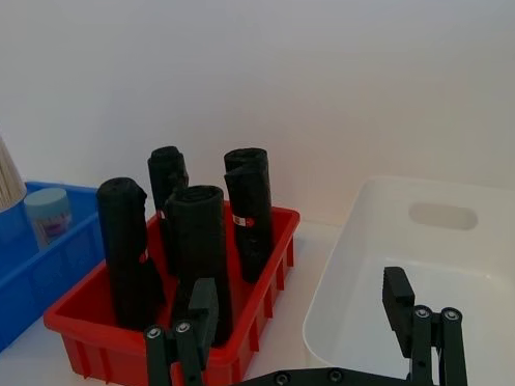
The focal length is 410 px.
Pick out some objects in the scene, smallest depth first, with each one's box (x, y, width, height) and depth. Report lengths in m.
black plastic bag roll: [166, 186, 66, 160], 0.345 m
black plastic bag roll: [96, 177, 69, 154], 0.393 m
black plastic bag roll: [224, 148, 49, 135], 0.429 m
black plastic bag roll: [147, 146, 42, 130], 0.448 m
small jar: [24, 188, 47, 60], 0.514 m

